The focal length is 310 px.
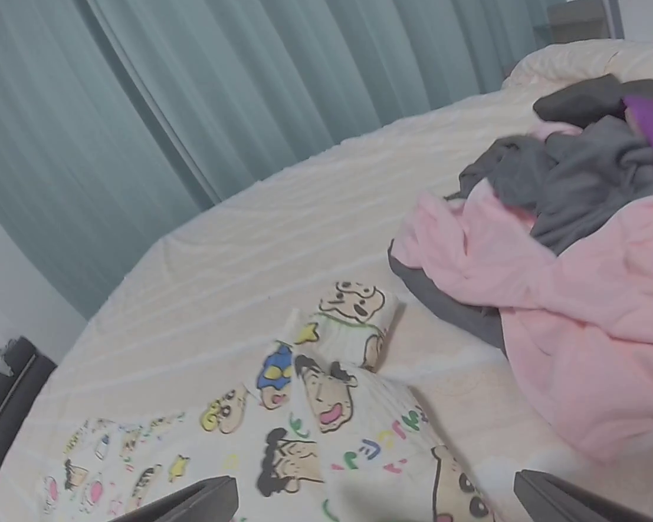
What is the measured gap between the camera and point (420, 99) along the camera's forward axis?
1115 mm

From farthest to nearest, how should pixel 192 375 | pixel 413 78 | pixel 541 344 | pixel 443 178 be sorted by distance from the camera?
1. pixel 413 78
2. pixel 443 178
3. pixel 192 375
4. pixel 541 344

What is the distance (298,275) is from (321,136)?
1.014 metres

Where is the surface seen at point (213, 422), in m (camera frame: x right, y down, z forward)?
(-0.095, 0.126, 0.219)

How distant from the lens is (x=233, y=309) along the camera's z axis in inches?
15.33

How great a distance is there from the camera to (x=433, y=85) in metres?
1.093

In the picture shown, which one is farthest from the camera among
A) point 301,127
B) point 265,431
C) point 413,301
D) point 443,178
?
point 301,127

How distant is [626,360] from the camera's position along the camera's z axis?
8.6 centimetres

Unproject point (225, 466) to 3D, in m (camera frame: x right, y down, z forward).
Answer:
(-0.076, 0.139, 0.179)

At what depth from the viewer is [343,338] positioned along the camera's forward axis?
208 mm

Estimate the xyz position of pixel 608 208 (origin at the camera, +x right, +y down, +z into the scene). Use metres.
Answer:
(0.160, -0.039, 0.135)

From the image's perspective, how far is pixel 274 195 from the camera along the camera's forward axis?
80.7cm

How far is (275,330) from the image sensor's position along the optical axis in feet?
0.990

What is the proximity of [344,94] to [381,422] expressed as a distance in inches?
49.13

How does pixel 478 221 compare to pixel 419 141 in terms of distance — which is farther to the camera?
pixel 419 141

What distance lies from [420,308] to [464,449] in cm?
12.0

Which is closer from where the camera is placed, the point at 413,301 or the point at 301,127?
the point at 413,301

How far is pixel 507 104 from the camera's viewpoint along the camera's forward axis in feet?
2.014

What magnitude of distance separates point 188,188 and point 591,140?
5.043 ft

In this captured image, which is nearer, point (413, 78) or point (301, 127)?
point (413, 78)

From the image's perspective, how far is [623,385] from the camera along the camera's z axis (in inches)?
3.27

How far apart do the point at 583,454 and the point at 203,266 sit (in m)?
0.649

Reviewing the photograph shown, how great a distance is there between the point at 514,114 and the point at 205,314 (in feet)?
2.201
